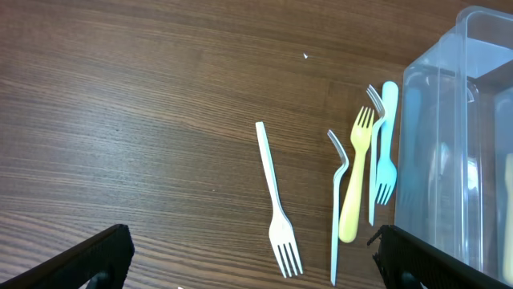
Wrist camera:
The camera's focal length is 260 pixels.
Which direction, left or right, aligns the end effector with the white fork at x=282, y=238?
To grasp the white fork at x=282, y=238, the jaws have to slide right.
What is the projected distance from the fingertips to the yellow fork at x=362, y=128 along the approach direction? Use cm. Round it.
Along the gripper's pointing direction, the yellow fork at x=362, y=128 lies ahead of the fingertips by 22 cm.
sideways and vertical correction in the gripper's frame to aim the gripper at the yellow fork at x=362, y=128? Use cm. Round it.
In gripper coordinates, pointing the fingers straight at the yellow fork at x=362, y=128 calls for a shift of 13 cm to the right and 5 cm down.
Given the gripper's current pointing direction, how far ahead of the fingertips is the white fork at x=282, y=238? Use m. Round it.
The forward offset of the white fork at x=282, y=238 from the gripper's fingertips along the approach axis is 0.14 m.
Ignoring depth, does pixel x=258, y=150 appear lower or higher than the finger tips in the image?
Pixel x=258, y=150 is higher in the image.
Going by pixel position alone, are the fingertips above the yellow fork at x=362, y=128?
No.
